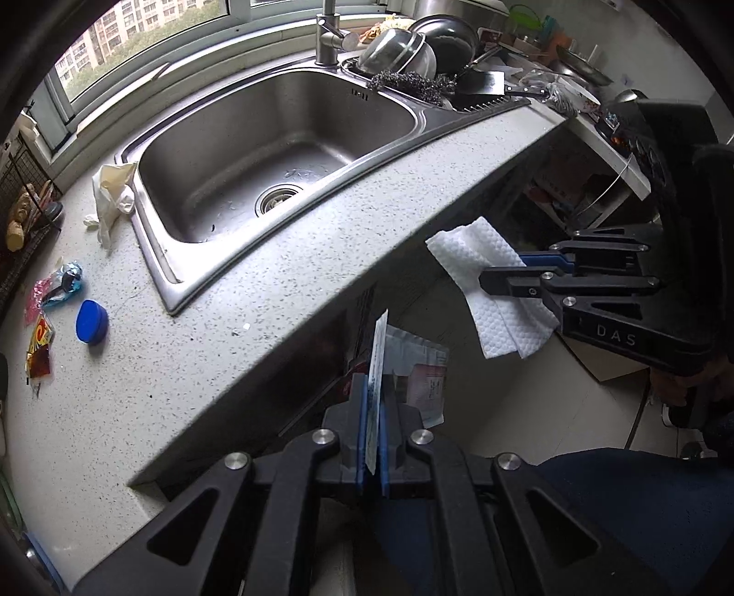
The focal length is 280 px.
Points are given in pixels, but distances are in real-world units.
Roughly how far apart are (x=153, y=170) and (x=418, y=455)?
545 millimetres

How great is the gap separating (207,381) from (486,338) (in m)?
0.204

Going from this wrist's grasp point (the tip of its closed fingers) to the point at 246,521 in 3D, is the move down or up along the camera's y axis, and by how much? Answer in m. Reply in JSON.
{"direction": "down", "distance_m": 0.019}

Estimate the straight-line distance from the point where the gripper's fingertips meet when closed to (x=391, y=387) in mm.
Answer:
23

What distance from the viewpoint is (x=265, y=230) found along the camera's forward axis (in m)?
0.238

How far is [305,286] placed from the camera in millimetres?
228

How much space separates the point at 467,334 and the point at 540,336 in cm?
94.3

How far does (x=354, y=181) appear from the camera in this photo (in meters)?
0.275

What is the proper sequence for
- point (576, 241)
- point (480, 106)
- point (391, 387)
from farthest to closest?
1. point (480, 106)
2. point (576, 241)
3. point (391, 387)

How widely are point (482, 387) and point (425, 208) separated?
2.921 feet

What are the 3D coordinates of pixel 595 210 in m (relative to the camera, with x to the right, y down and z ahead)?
(0.785, -0.345, 0.714)

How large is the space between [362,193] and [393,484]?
264 mm

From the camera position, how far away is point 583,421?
0.955 metres

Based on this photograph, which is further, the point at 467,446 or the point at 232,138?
the point at 467,446

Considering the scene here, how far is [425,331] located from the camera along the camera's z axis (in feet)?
3.394

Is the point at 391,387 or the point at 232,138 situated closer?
the point at 391,387

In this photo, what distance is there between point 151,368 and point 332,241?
0.663 ft

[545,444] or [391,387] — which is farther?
[545,444]

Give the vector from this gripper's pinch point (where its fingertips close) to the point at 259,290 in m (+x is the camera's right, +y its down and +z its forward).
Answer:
(-0.093, -0.050, 0.092)

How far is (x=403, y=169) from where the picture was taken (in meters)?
0.290

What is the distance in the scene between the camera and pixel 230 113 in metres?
0.399

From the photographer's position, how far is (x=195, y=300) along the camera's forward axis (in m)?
0.212

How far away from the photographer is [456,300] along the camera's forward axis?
1.100 metres

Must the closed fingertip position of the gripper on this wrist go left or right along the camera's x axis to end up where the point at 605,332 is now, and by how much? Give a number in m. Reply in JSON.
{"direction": "right", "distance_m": 0.089}

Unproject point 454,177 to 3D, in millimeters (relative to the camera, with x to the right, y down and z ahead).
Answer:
(97, -154, 296)

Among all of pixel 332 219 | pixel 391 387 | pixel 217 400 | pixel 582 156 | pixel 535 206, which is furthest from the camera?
pixel 535 206

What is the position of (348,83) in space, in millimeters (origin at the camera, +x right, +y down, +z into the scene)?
(-42, -415, 395)
